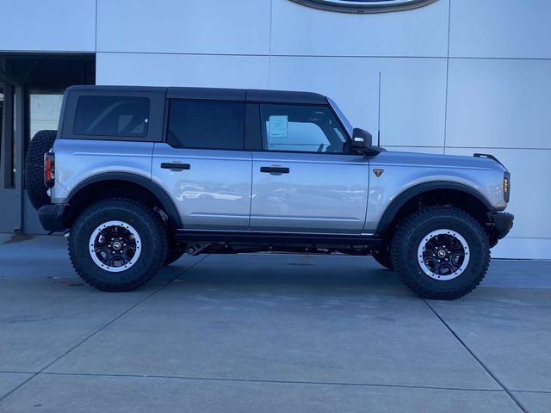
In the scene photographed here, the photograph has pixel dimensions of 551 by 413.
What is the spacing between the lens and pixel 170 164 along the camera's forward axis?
21.7ft

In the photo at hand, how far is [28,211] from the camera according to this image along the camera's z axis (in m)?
13.0

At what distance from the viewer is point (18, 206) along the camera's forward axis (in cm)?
1294

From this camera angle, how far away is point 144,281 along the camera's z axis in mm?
6832

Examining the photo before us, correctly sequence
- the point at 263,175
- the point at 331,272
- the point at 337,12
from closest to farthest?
the point at 263,175 < the point at 331,272 < the point at 337,12

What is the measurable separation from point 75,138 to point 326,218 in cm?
290

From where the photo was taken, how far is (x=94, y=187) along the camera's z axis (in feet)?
22.4

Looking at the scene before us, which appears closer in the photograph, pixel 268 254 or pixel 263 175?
pixel 263 175

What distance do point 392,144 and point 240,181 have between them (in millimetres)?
4576

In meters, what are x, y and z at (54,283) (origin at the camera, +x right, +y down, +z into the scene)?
(-2.75, 0.96, 7.65)

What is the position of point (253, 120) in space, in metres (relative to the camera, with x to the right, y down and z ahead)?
(-0.24, -0.96, 6.82)

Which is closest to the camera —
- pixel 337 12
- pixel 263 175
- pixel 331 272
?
pixel 263 175

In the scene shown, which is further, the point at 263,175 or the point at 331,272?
the point at 331,272

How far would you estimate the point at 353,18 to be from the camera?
10.4 m

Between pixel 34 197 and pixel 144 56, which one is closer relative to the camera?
pixel 34 197

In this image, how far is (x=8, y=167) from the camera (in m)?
13.2

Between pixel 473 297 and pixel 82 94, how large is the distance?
16.6 feet

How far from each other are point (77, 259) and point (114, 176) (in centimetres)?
100

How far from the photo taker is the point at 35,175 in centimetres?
695

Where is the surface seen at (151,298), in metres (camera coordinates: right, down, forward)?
(-1.35, 1.01, 6.71)

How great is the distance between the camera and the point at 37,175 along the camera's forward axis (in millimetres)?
6953

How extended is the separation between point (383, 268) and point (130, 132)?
439cm

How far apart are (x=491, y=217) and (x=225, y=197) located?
2899mm
